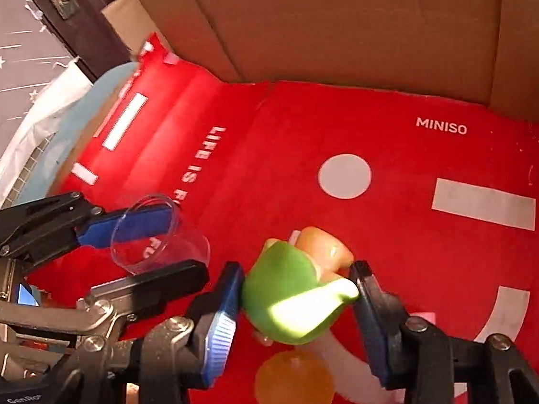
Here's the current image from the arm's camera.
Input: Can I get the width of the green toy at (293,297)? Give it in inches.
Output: ~1.5 inches
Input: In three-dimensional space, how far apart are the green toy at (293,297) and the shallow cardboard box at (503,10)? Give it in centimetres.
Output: ~17.2 centimetres
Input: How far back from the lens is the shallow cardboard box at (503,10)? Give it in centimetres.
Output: ~10.2 centimetres
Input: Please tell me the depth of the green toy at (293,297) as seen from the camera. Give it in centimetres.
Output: ~9.7 centimetres
